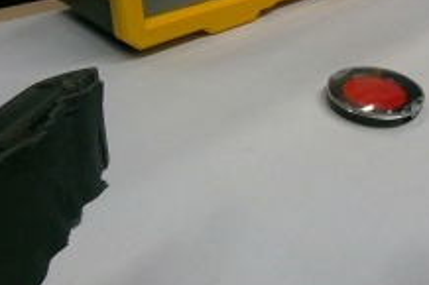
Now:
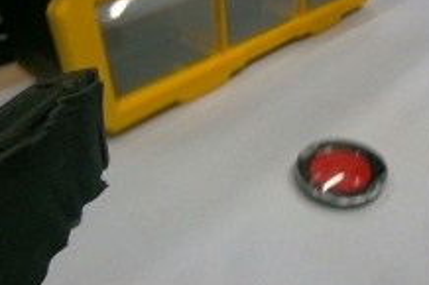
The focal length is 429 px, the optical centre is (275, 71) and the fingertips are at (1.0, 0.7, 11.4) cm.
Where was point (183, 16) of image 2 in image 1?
out of view
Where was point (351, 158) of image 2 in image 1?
[385, 82]
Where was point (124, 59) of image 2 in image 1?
out of view
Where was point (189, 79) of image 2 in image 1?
[219, 8]
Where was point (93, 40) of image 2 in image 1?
out of view
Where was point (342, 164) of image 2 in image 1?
[376, 87]
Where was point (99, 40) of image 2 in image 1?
out of view
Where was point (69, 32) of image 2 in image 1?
out of view
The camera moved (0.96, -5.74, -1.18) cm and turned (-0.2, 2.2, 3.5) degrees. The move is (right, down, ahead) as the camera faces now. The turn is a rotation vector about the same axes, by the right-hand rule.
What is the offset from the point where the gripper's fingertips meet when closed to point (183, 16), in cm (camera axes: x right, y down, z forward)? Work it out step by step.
In image 1: out of view, so can't triangulate
Depth ≈ 36.0 cm
Right of the camera = (x - centre x) · depth / focal length = (183 - 275) · 36.0 / 429 = -7.7 cm
Down from the camera = (y - centre y) · depth / focal length = (16 - 71) · 36.0 / 429 = -4.6 cm
Offset = (right, down, depth) - fingertips = (-7.7, -4.6, 36.0) - (1.0, 0.7, 11.4) = (-8.7, -5.3, 24.6) cm
Is that point where the fingertips would close? no
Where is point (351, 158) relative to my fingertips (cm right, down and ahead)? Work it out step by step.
In image 1: (385, 82)
Lens distortion: small
With the camera's turn undone = (385, 82) rotated by (0.2, -2.2, -3.5) degrees = (368, 74)
Shift in y = 74 - 158 = -84 px
Pixels from centre = 74 - 71 = 3 px
Depth = (focal length · move down - pixels from centre · move ahead) / shift = (429 · (-5.74) - 3 · (-1.18)) / (-84) = (-2462.46 - (-3.54)) / (-84) = -2458.92 / (-84) = 29.3 cm
Right of the camera = (x - centre x) · depth / focal length = (351 - 275) · 29.3 / 429 = 5.2 cm
Down from the camera = (y - centre y) · depth / focal length = (158 - 71) · 29.3 / 429 = 5.9 cm
Offset = (right, down, depth) - fingertips = (5.2, 5.9, 29.3) - (1.0, 0.7, 11.4) = (4.2, 5.2, 17.9) cm
Is that point where the fingertips would close? no
